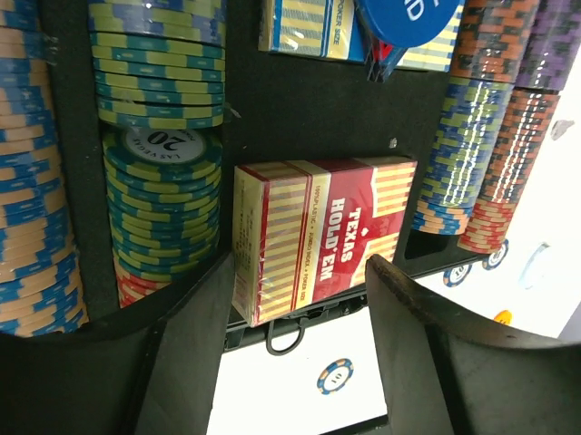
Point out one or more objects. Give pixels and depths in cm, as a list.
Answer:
- blue disc (405, 18): 12.2 cm
- blue deck (310, 27): 12.1 cm
- red card deck (322, 232): 15.4 cm

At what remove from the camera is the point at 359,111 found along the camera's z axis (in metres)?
0.155

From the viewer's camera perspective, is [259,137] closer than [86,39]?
No

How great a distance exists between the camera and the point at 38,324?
0.112 m

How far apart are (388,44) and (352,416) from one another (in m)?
0.373

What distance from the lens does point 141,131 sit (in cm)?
12.2

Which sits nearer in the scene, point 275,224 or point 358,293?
point 275,224

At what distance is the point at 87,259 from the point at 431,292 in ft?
0.380

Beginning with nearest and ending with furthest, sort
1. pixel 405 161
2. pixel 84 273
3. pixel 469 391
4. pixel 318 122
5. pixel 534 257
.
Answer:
pixel 469 391, pixel 84 273, pixel 318 122, pixel 405 161, pixel 534 257

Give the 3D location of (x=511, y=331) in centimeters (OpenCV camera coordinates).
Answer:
(4.4, 2.3, 7.2)

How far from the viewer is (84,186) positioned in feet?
0.378

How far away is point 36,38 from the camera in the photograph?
0.298 ft

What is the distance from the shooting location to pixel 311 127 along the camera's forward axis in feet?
0.482

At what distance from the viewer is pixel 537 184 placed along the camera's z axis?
36.9 cm

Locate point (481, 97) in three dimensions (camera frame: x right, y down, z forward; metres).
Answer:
(0.091, -0.059, 0.171)

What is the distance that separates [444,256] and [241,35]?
0.192 meters

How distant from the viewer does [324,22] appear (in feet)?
0.403

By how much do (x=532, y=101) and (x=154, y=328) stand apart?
0.223 metres
